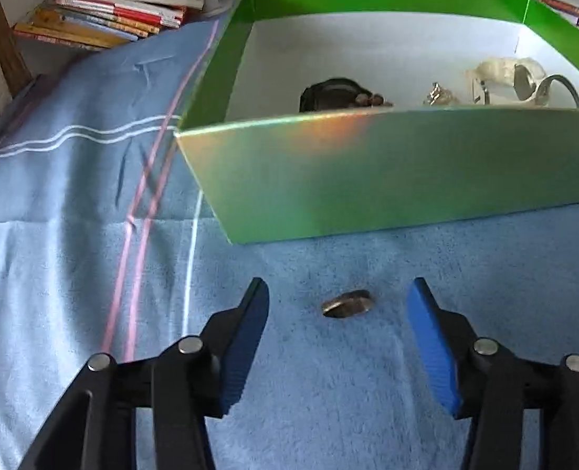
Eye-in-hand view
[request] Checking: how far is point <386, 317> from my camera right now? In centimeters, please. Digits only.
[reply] 13.3
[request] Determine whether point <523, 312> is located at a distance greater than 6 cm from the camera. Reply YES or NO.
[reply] YES
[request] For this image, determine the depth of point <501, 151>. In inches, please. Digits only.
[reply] 4.2
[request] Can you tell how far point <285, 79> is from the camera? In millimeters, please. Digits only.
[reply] 240
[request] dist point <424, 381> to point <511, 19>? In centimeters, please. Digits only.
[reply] 32.8
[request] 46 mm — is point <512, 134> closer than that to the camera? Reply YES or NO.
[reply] NO
